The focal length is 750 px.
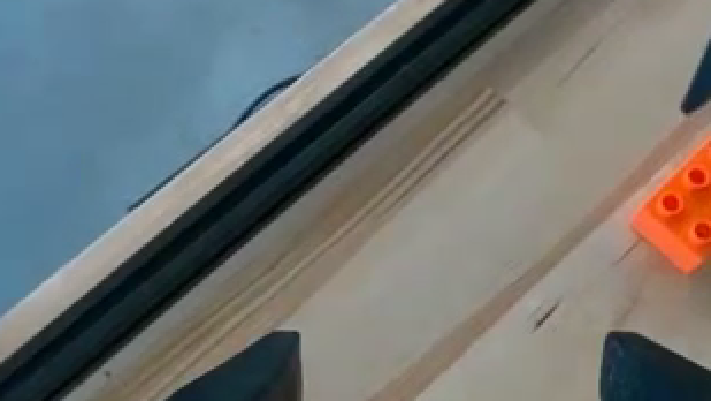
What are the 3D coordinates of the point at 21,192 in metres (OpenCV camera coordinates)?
(-0.582, -0.012, 1.339)

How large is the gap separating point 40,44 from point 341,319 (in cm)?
132.7

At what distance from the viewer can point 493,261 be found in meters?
0.304

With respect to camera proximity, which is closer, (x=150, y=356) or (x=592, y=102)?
(x=150, y=356)

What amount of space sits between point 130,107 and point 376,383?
3.890 feet

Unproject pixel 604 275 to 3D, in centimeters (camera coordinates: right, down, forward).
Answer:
(10.1, 3.0, 29.7)

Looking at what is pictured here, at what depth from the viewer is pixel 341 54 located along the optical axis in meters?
0.339

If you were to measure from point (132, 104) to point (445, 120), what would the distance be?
45.01 inches

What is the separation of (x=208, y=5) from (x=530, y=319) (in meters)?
1.263

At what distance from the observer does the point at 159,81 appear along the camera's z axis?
4.558ft

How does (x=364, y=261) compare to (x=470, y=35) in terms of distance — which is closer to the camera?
(x=364, y=261)

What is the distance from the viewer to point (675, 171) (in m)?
0.310

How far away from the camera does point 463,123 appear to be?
32.9 cm

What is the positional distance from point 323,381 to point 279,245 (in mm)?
61

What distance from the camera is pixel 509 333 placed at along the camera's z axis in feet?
0.959

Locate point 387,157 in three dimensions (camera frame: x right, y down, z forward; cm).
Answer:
(1.5, -1.8, 32.7)

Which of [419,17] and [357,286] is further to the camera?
[419,17]

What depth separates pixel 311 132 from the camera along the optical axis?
1.046 feet

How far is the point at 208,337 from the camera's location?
0.305 metres

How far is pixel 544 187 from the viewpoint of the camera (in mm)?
314

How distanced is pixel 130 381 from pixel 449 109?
0.581 ft
